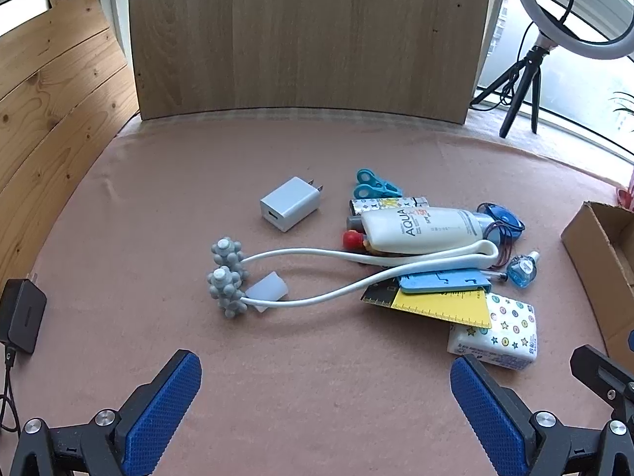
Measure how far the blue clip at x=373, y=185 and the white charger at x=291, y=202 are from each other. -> around 3.6 inches
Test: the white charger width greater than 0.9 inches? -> yes
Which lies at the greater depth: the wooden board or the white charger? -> the wooden board
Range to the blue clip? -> around 11.7 inches
